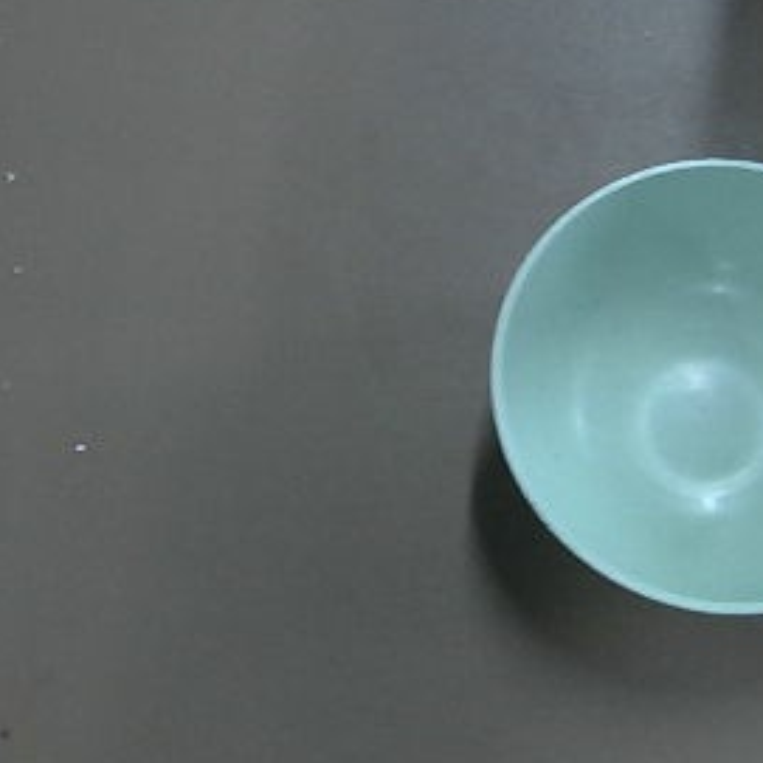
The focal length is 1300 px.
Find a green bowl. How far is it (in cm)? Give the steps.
Location: (727, 361)
Edge pixels: (727, 161), (727, 612)
Span in the image = 612 - 161 = 451 px
Real span ≈ 13.4 cm
Distance = focal length × real span / span in the image = 1300 × 13.4 / 451 = 38.6 cm
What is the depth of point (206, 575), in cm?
42.1
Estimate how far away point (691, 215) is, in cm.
40.5
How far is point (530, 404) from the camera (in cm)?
39.0
